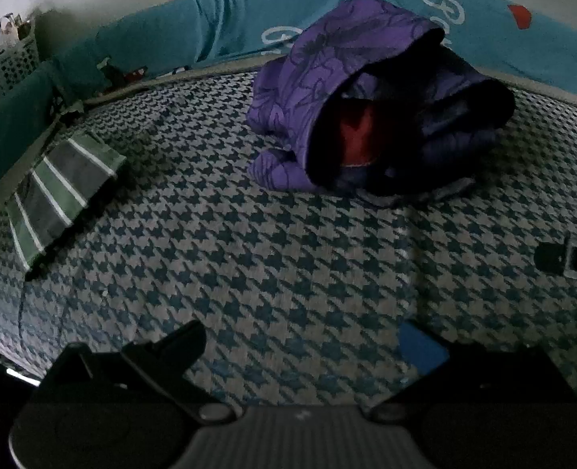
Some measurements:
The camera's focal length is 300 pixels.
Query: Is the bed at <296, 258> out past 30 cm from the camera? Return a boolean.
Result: false
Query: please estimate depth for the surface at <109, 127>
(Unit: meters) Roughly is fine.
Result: 0.42
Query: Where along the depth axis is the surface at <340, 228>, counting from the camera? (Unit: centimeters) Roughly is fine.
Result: 24
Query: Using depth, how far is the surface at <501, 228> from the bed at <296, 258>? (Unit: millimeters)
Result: 182
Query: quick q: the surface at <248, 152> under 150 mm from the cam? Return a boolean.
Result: false
